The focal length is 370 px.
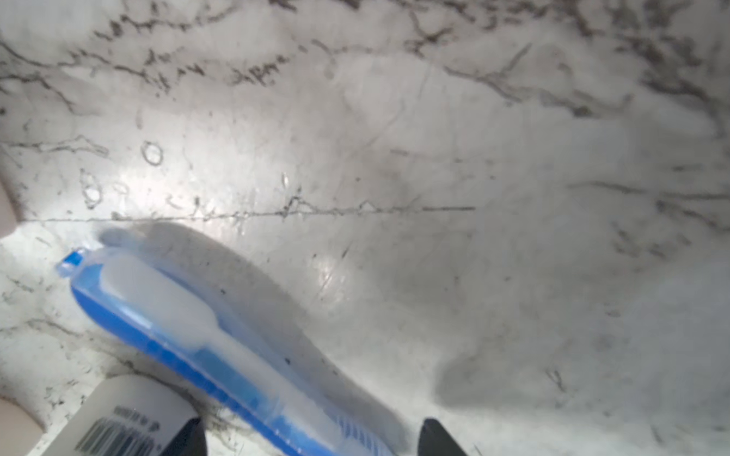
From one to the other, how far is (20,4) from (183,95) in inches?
1.55

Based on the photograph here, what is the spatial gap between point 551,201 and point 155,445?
4.78 inches

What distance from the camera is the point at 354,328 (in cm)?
10.0

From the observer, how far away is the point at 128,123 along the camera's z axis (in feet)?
0.264

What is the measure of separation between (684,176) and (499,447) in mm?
81

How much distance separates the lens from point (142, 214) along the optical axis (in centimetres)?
9.0

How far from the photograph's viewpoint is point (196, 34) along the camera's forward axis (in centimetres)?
7.3

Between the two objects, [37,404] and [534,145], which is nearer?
[534,145]

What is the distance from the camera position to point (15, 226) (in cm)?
9.0

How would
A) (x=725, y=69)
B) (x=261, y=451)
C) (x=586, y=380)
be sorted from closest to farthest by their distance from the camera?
(x=725, y=69) < (x=586, y=380) < (x=261, y=451)

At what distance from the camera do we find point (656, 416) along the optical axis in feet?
0.348

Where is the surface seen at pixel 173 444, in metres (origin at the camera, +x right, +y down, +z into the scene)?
(-0.045, 0.047, 0.078)

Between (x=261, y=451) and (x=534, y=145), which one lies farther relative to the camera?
(x=261, y=451)

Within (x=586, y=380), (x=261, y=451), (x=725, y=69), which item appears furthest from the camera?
(x=261, y=451)

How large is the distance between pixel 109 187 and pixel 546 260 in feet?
0.356

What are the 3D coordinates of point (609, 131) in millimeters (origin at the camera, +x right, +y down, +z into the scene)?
(46, -17, 78)

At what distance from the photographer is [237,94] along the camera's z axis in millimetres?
77

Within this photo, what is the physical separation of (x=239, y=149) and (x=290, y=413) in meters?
0.068

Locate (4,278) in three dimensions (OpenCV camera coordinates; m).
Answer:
(-0.115, 0.015, 0.101)

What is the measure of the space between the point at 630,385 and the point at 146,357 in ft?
0.455

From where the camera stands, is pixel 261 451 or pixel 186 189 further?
pixel 261 451

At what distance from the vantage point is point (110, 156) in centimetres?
8.4

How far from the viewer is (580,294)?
9.3 centimetres
